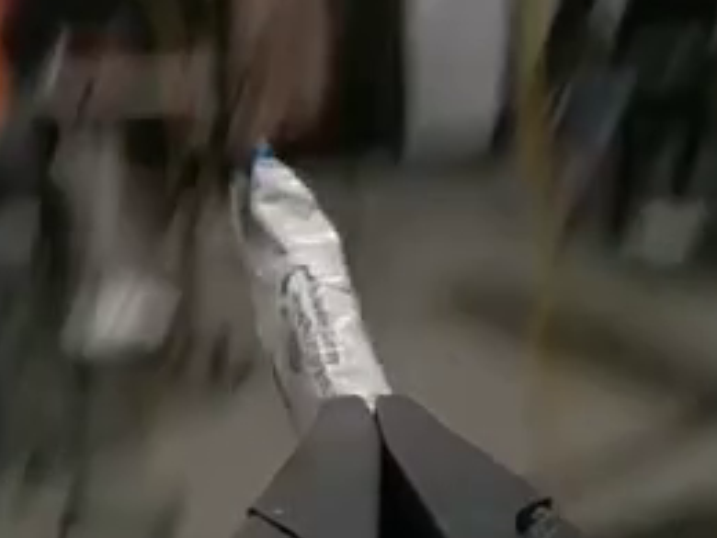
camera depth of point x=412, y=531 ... 3.1 inches
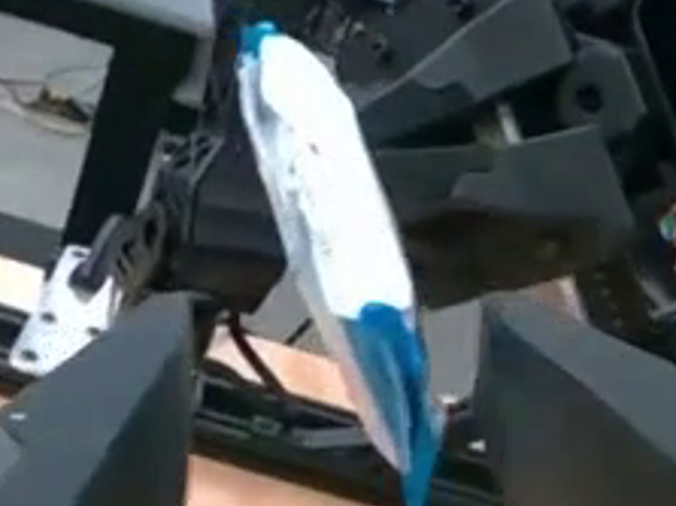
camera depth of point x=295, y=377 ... 27.7 inches
